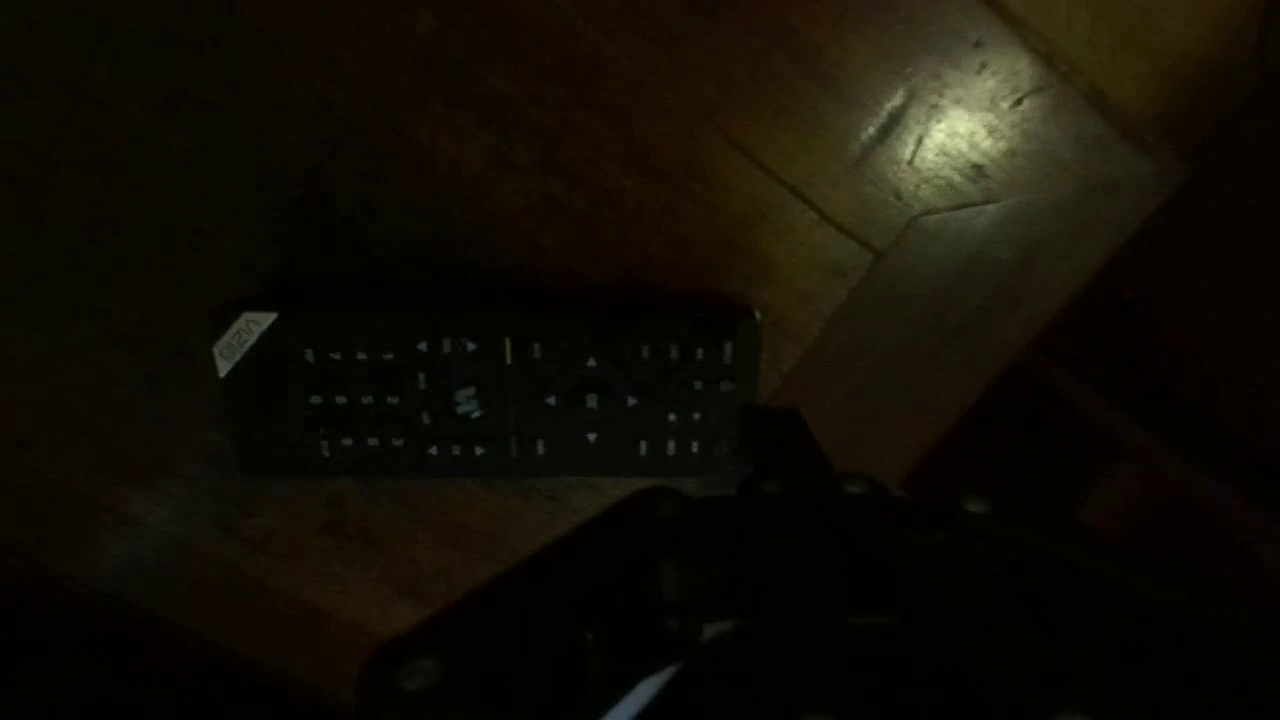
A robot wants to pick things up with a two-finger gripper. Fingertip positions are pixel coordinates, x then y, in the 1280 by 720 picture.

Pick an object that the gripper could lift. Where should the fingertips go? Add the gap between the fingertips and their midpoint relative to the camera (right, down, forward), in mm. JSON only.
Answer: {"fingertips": [[511, 248], [519, 484]], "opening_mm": 83, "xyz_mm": [-41, 3, 238]}

